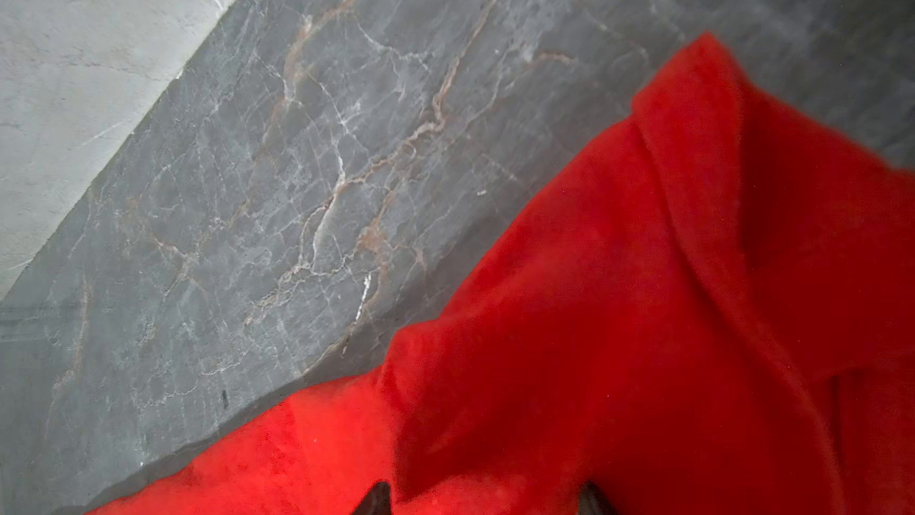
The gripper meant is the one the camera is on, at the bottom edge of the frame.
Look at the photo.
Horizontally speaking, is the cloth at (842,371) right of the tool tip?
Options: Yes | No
Yes
